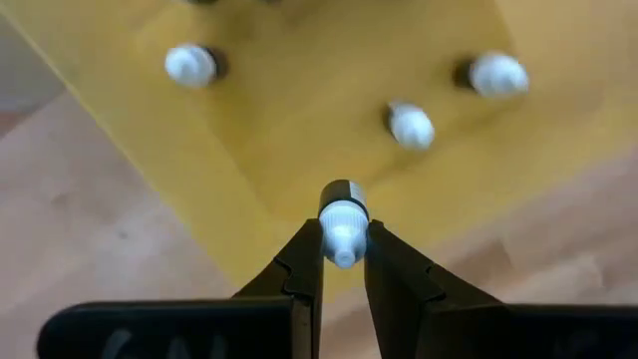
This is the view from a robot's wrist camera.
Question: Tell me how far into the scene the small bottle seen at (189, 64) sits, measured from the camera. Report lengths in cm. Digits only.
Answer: 13.4

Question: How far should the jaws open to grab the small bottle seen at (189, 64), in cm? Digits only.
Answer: 2.4

